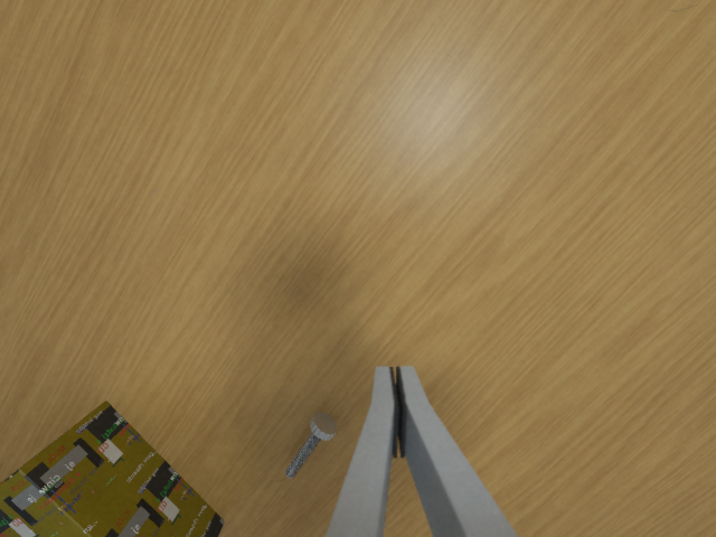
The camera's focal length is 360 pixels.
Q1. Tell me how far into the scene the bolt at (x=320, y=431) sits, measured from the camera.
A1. Approx. 239 mm.

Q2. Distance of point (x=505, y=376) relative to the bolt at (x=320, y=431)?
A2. Approx. 128 mm.

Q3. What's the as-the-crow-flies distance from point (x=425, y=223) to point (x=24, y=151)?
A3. Approx. 257 mm.

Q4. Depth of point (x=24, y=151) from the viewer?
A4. Approx. 227 mm.

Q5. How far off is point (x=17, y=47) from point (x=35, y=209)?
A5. Approx. 96 mm.

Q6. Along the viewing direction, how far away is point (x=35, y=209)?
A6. Approx. 236 mm.

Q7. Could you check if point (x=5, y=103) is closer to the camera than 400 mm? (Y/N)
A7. Y.

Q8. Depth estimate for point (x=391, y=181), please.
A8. Approx. 215 mm.

